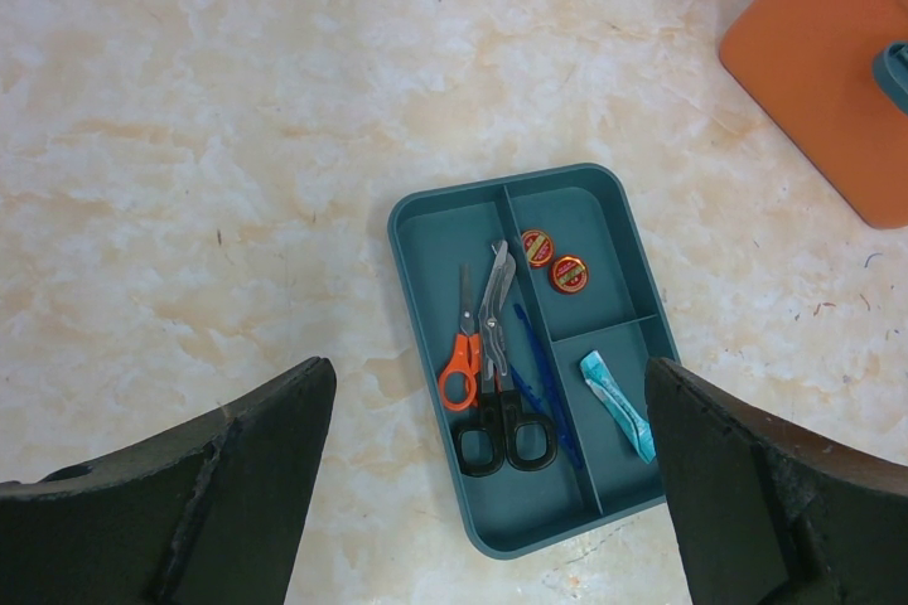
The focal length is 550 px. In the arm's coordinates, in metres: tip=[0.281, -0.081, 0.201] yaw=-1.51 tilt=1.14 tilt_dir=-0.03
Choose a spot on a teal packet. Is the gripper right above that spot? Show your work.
Teal packet: at (632, 422)
Going straight down, the gripper lands at: (422, 415)
Error right in the image ≈ 0.132 m
Error up in the image ≈ -0.004 m
Image right, in the arm's axes = (cos(yaw), sin(yaw)) = (cos(-1.51), sin(-1.51)) = (0.061, -0.998)
Image up, in the arm's axes = (-sin(yaw), cos(yaw)) = (0.998, 0.061)
Move = error right × image right + error up × image up = 0.132 × (0.061, -0.998) + (-0.004) × (0.998, 0.061) = (0.004, -0.132) m
Goal = tip + move = (0.281, -0.081) + (0.004, -0.132) = (0.285, -0.213) m
Length of the move = √(0.004² + (-0.132)²) = 0.132 m
Lined up (within 0.02 m)? 0.132 ≥ 0.02, so no
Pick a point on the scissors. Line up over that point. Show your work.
Scissors: at (502, 419)
Going straight down, the gripper lands at: (422, 415)
Error right in the image ≈ 0.046 m
Error up in the image ≈ -0.003 m
Image right, in the arm's axes = (cos(yaw), sin(yaw)) = (cos(-1.51), sin(-1.51)) = (0.061, -0.998)
Image up, in the arm's axes = (-sin(yaw), cos(yaw)) = (0.998, 0.061)
Move = error right × image right + error up × image up = 0.046 × (0.061, -0.998) + (-0.003) × (0.998, 0.061) = (0.000, -0.046) m
Goal = tip + move = (0.281, -0.081) + (0.000, -0.046) = (0.281, -0.127) m
Length of the move = √(0.000² + (-0.046)²) = 0.046 m
Lined up before the move (within 0.02 m)? 0.046 ≥ 0.02, so no
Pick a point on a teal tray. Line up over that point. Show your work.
Teal tray: at (523, 509)
Going straight down, the gripper lands at: (422, 415)
Error right in the image ≈ 0.062 m
Error up in the image ≈ -0.055 m
Image right, in the arm's axes = (cos(yaw), sin(yaw)) = (cos(-1.51), sin(-1.51)) = (0.061, -0.998)
Image up, in the arm's axes = (-sin(yaw), cos(yaw)) = (0.998, 0.061)
Move = error right × image right + error up × image up = 0.062 × (0.061, -0.998) + (-0.055) × (0.998, 0.061) = (-0.051, -0.065) m
Goal = tip + move = (0.281, -0.081) + (-0.051, -0.065) = (0.230, -0.146) m
Length of the move = √((-0.051)² + (-0.065)²) = 0.083 m
Lined up before the move (within 0.02 m)? 0.083 ≥ 0.02, so no
